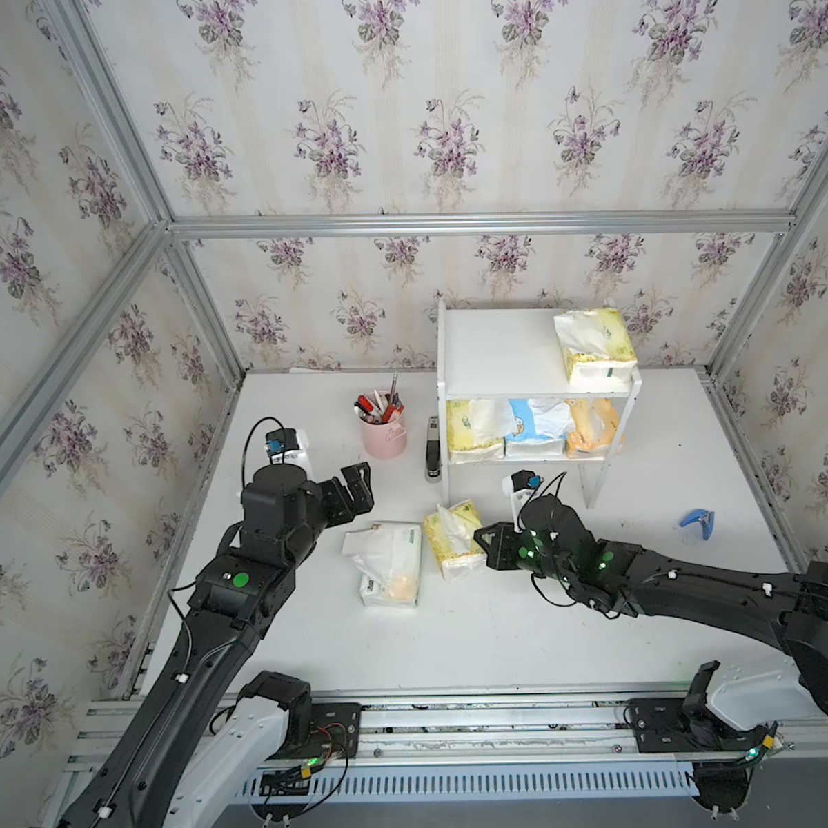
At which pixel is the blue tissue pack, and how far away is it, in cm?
(526, 441), 83.7 cm
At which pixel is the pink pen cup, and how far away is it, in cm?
(383, 441), 100.9 cm
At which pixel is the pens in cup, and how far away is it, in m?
(377, 409), 1.023 m
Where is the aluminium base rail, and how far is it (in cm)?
(435, 747), 73.4 cm
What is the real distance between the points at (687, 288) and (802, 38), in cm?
44.8
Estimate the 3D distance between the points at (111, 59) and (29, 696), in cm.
92.1
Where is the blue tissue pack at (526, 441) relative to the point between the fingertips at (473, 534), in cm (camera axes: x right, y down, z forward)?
8.8, -15.2, 1.1
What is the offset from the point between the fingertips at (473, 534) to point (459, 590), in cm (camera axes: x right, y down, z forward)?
-2.4, 11.1, 5.4
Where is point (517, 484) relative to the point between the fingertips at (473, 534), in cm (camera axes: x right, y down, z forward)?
6.5, -9.0, -6.4
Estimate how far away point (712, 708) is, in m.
0.627
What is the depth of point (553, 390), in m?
0.731
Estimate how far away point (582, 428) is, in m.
0.863
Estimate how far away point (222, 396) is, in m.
1.218
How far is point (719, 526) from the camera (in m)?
0.965
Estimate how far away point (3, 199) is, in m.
0.638
